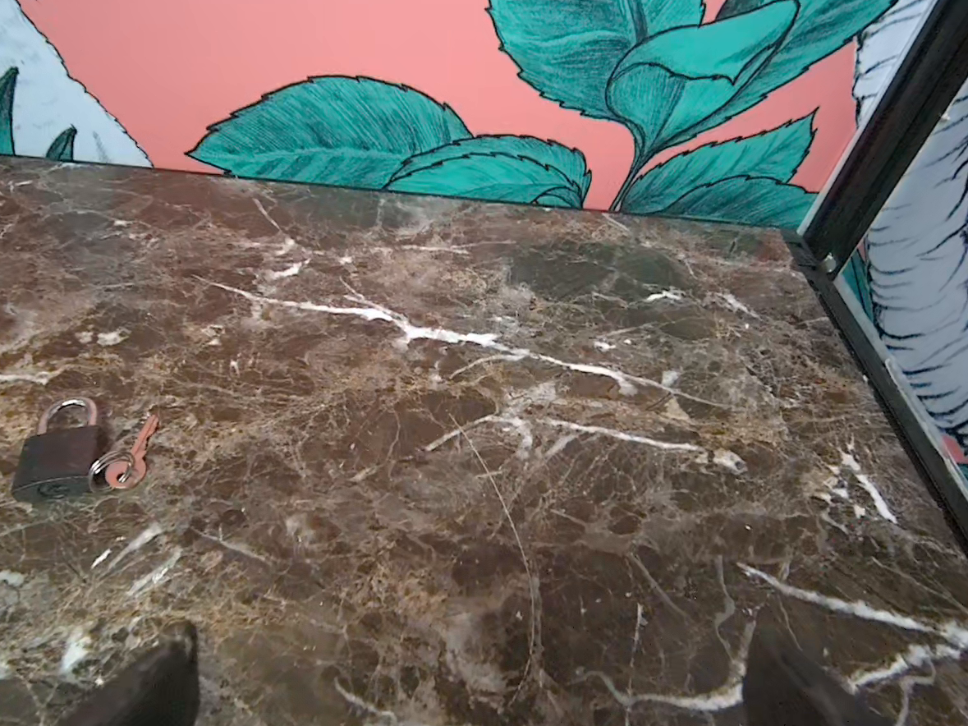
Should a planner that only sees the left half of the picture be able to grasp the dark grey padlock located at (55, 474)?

yes

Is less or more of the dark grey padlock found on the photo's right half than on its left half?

less

